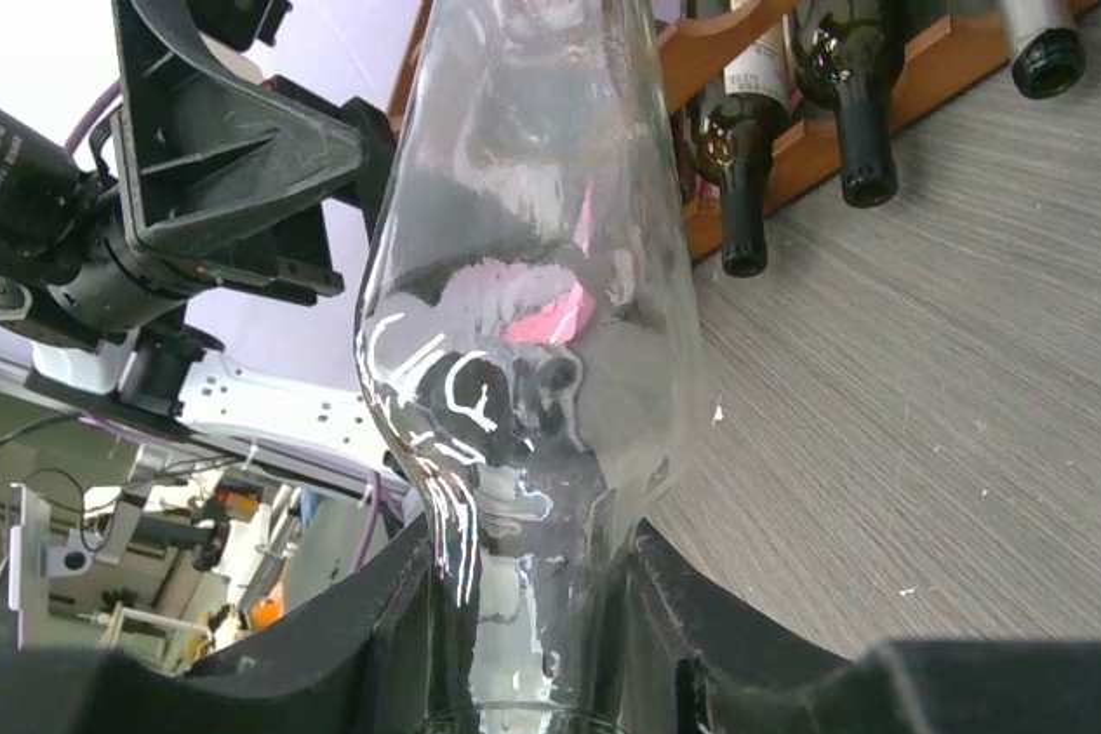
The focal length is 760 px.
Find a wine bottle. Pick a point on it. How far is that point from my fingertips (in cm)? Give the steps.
Where the fingertips would meet: at (530, 518), depth ≈ 14.9 cm
Wine bottle: at (747, 117), depth ≈ 51.2 cm
Forward = object depth − fingertip depth = 51.2 − 14.9 = 36.3 cm
Right of the fingertips ≈ 14.1 cm
Down from the fingertips ≈ -23.0 cm
Distance = √(forward² + right² + down²) = √(36.3² + 14.1² + (-23.0)²) = 45.2 cm
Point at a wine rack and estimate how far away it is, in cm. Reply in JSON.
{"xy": [957, 47], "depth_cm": 40.5}
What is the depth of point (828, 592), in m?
0.39
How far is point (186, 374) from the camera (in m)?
0.60
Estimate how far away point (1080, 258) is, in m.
0.34
